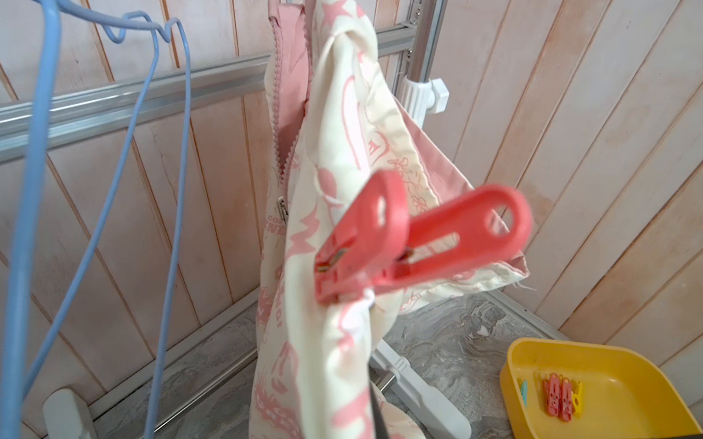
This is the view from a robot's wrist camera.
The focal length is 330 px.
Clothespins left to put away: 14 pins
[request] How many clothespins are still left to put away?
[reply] There are 14 pins left to put away.
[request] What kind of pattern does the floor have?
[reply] Grey marble-like veining
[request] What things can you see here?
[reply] Hanging printed fabric item, clothespins, blue hangers, metal rack, yellow bin
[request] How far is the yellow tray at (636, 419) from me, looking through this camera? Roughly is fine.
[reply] approx. 522mm
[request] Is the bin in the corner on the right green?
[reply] No, the bin on the right is yellow.
